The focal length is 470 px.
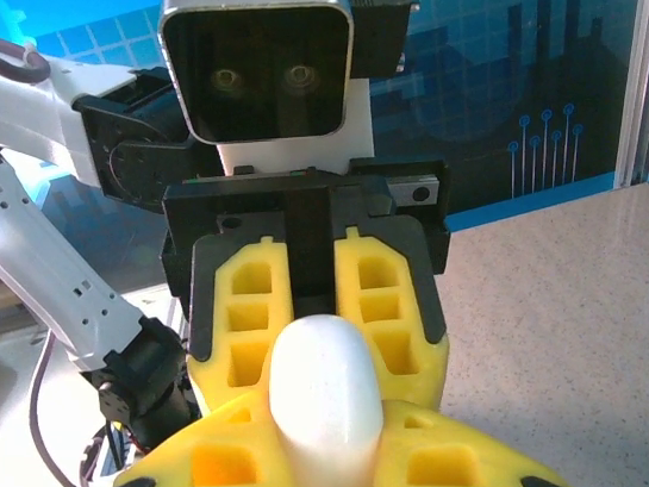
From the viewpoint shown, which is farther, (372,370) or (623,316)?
(623,316)

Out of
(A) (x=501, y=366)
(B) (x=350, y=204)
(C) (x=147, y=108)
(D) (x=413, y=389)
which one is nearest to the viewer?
(D) (x=413, y=389)

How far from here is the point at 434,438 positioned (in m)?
0.072

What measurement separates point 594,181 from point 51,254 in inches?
32.21

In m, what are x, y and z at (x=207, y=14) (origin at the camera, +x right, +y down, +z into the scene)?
(-0.024, -0.047, 0.097)

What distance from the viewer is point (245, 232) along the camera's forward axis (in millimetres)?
135

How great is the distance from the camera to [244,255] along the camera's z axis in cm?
12.8

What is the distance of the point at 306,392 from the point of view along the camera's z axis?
77 mm

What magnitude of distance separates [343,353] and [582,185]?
0.851m

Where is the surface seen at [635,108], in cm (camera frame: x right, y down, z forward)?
(49.3, -21.3, 73.0)

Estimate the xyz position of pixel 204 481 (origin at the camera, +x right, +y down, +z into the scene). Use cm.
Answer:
(-1.7, 3.3, 6.5)

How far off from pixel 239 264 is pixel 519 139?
73.6 cm

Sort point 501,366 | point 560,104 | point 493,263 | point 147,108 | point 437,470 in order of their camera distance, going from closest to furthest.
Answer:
point 437,470
point 147,108
point 501,366
point 493,263
point 560,104

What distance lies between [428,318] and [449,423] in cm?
4.3

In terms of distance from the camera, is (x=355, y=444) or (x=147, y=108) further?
(x=147, y=108)

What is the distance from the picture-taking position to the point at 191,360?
11.2 centimetres

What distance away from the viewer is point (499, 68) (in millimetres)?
691

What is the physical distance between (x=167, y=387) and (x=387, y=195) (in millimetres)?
398

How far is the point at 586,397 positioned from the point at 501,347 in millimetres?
101

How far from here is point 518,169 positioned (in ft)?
2.566

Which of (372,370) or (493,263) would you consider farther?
(493,263)

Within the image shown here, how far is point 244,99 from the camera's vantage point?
0.382ft

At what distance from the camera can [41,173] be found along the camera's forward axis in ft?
2.205
